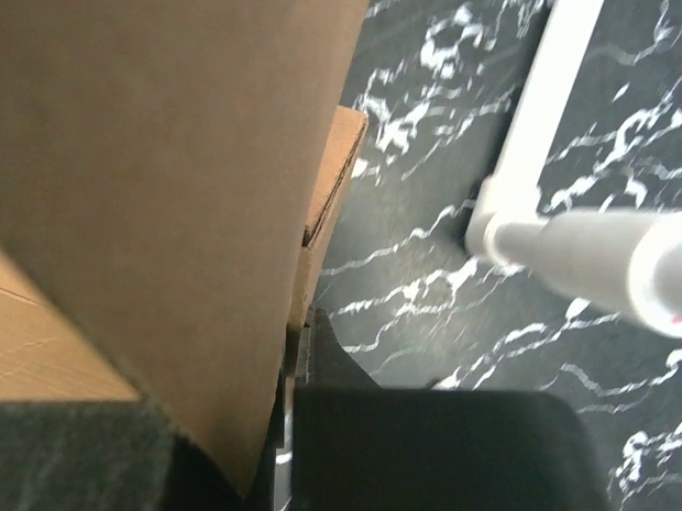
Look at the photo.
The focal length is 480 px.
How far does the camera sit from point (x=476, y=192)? Somewhere near 301 mm.
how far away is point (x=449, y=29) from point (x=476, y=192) About 101 mm, straight-line.
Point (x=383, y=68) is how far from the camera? Somewhere near 294 mm.
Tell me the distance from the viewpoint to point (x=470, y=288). That's 306 mm.
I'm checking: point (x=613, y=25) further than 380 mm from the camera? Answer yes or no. No.
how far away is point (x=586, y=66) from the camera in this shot 297 mm from the camera.
